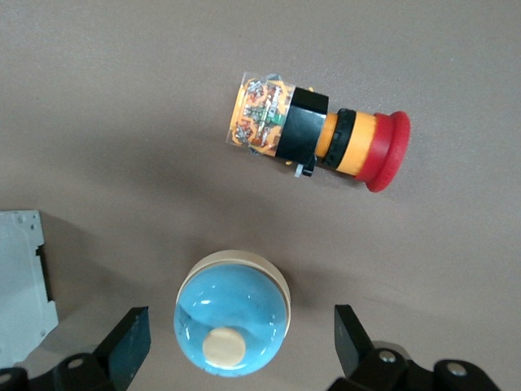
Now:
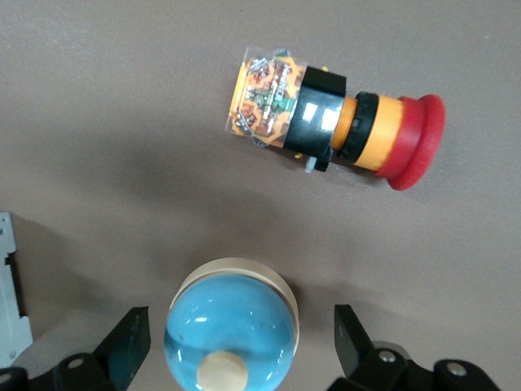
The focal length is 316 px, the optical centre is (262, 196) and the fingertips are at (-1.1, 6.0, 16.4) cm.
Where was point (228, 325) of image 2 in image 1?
[228, 307]
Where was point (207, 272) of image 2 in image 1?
[211, 262]
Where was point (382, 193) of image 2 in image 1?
[363, 194]
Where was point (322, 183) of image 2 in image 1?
[311, 185]
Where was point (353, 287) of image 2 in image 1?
[338, 274]
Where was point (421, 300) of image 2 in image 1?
[397, 287]
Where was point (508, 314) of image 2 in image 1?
[473, 299]
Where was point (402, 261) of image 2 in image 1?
[381, 253]
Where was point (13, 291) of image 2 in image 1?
[42, 279]
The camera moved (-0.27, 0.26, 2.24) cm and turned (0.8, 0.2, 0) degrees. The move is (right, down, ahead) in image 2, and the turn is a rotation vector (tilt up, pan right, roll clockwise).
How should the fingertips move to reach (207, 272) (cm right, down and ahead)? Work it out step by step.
Same point in image 1: (211, 262)
Lens distortion: small
Without the rotation = (211, 262) rotated by (-0.8, -0.2, 0) degrees = (210, 267)
Parallax in y = 267 - 272 = -5 px, too small to triangulate
Depth by eye ~ 14.6 cm
Right of the camera = (x - centre x) * depth / focal length = (207 - 262) * 14.6 / 316 = -2.5 cm
Down from the camera = (y - centre y) * depth / focal length = (272 - 196) * 14.6 / 316 = 3.5 cm
Offset = (right, down, depth) - fingertips = (-2.5, 3.5, 14.6) - (-1.1, 6.0, 16.4) = (-1.4, -2.5, -1.8) cm
Would the fingertips close on that exact spot? no
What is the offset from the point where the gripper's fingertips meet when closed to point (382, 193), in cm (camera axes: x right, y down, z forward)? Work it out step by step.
Same point in image 1: (363, 194)
Lens distortion: small
Without the rotation = (363, 194) rotated by (-0.8, -0.2, 0) degrees = (362, 198)
Parallax in x = 362 - 382 = -20 px
Pixels from centre = 362 - 262 = 100 px
Depth = (focal length * move right - pixels from centre * move ahead) / parallax = (316 * (-0.27) - 100 * 2.24) / (-20) = (-85.32 - 224) / (-20) = -309.32 / (-20) = 15.5 cm
Right of the camera = (x - centre x) * depth / focal length = (382 - 262) * 15.5 / 316 = 5.9 cm
Down from the camera = (y - centre y) * depth / focal length = (193 - 196) * 15.5 / 316 = -0.1 cm
Offset = (right, down, depth) - fingertips = (5.9, -0.1, 15.5) - (-1.1, 6.0, 16.4) = (7.0, -6.1, -0.9) cm
Would the fingertips close on that exact spot? no
